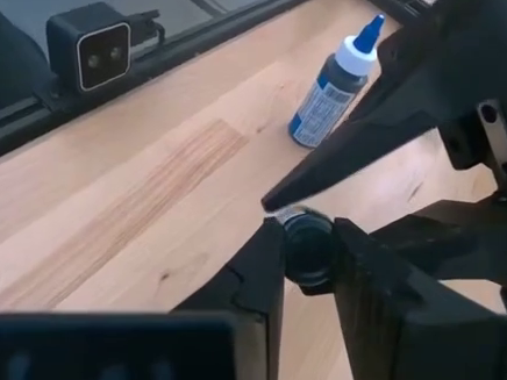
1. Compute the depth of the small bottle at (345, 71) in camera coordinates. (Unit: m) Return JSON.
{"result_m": 0.267}
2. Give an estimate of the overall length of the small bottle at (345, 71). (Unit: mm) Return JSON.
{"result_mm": 116}
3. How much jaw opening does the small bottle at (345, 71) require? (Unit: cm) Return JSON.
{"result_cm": 3.1}
